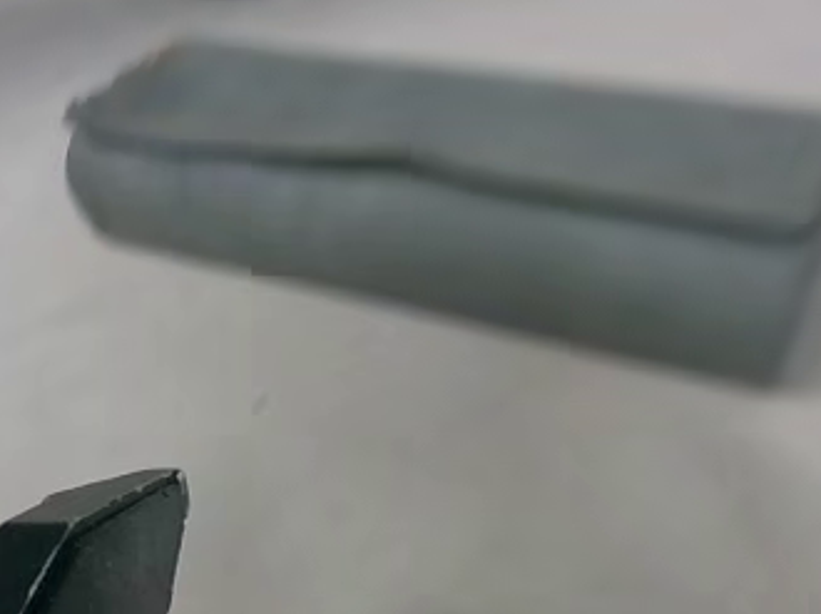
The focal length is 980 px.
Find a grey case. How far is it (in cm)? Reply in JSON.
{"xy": [628, 222], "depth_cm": 15.9}
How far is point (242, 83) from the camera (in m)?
0.201
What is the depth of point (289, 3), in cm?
30.4
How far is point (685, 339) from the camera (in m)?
0.164
